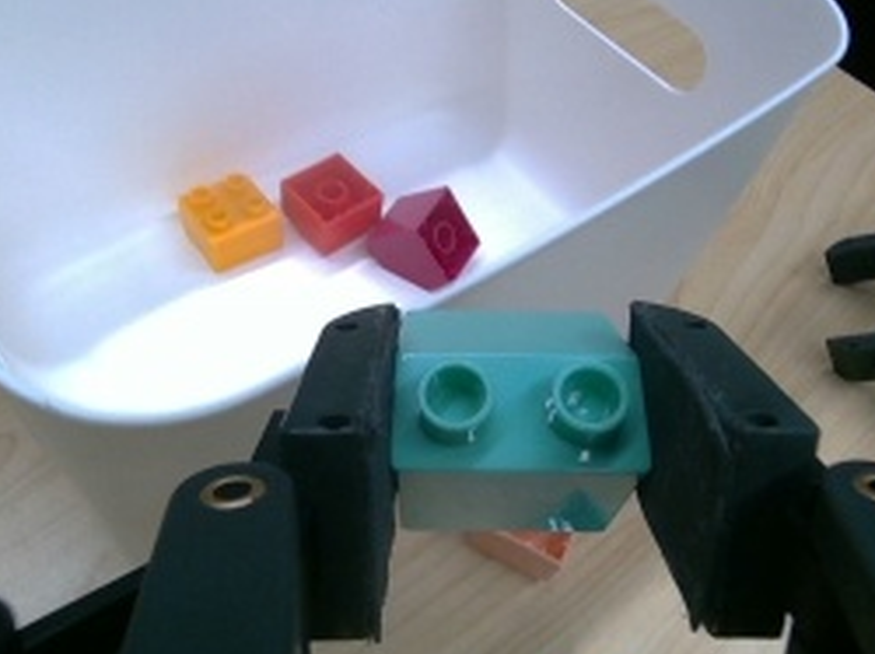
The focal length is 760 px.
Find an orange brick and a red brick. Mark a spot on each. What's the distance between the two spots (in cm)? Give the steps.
Orange brick: pixel (232, 218), depth ≈ 30.9 cm
Red brick: pixel (330, 204), depth ≈ 32.2 cm
Offset across the image ≈ 3.9 cm
Depth offset = 32.2 - 30.9 = 1.3 cm
Total distance = √(offset across the image² + depth offset²) = √(3.9² + 1.3²) = 4.1 cm
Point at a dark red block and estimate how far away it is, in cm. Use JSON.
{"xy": [428, 232], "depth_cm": 31.2}
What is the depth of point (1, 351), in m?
0.264
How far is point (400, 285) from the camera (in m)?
0.328
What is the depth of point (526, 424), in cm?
8.5
